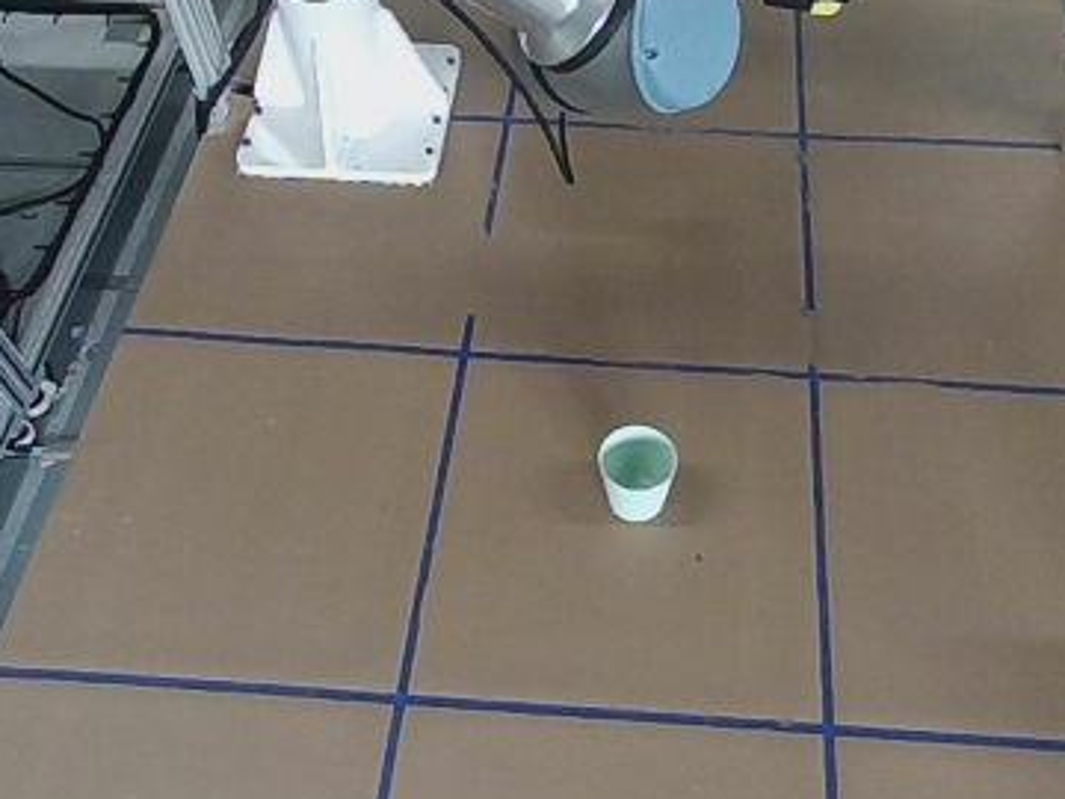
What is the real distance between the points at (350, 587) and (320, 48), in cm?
66.1
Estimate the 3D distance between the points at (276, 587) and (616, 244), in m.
0.573
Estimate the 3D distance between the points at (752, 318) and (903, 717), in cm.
48.9
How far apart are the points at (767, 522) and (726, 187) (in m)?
0.485
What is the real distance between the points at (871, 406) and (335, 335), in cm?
61.7
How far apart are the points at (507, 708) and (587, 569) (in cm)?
15.9
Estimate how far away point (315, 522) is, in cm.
112.5
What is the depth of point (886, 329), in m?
1.279
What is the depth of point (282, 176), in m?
1.410
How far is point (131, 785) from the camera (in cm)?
97.8
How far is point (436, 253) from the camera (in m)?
1.343
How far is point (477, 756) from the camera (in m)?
0.993
